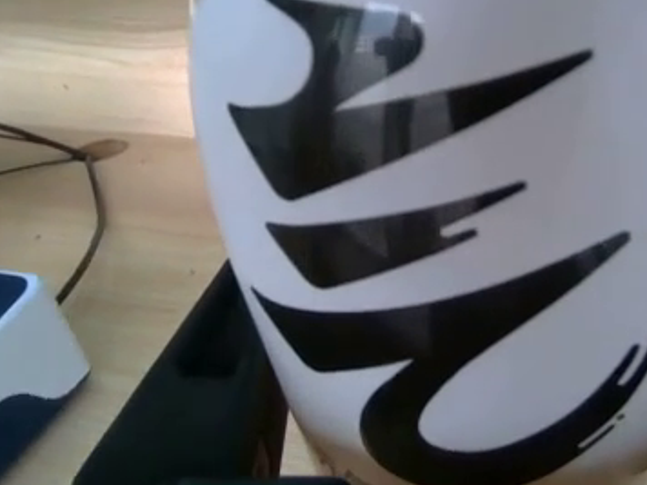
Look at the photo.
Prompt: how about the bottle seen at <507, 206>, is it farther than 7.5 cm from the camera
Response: no

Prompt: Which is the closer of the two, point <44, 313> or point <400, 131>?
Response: Point <400, 131>.

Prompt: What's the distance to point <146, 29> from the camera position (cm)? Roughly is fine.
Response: That's 55 cm.

